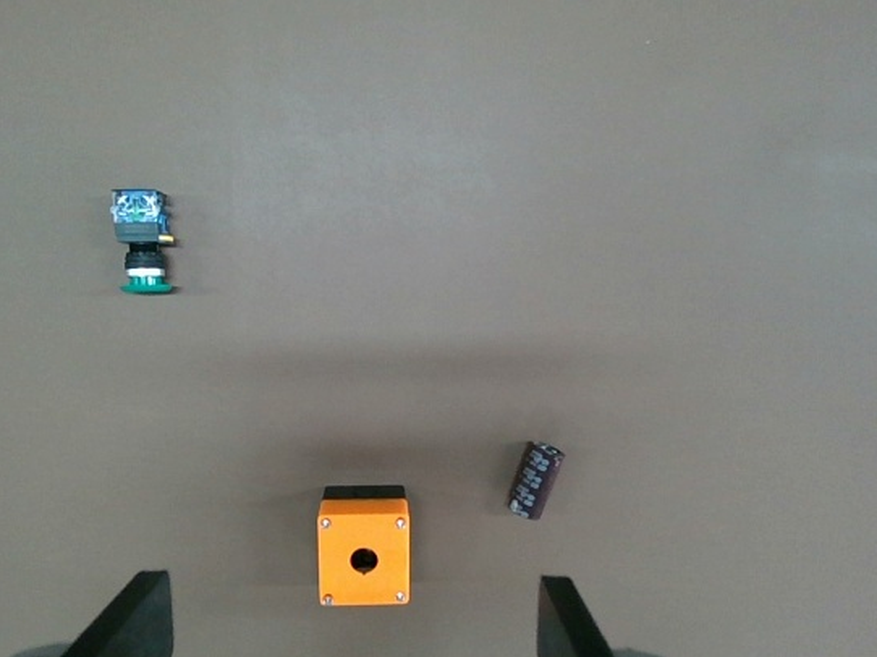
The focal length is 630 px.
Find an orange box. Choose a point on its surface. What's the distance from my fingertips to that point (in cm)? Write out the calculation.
Where the fingertips would meet: pixel (360, 591), depth ≈ 16.4 cm
Orange box: pixel (363, 518), depth ≈ 49.0 cm
Ahead = object depth - fingertip depth = 49.0 - 16.4 = 32.6 cm
Right of the fingertips ≈ -2.0 cm
Down from the fingertips ≈ 6.2 cm
Distance = √(ahead² + right² + down²) = √(32.6² + (-2.0)² + 6.2²) = 33.2 cm
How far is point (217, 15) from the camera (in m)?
0.47
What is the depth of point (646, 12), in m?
0.49
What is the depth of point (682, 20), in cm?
49.0
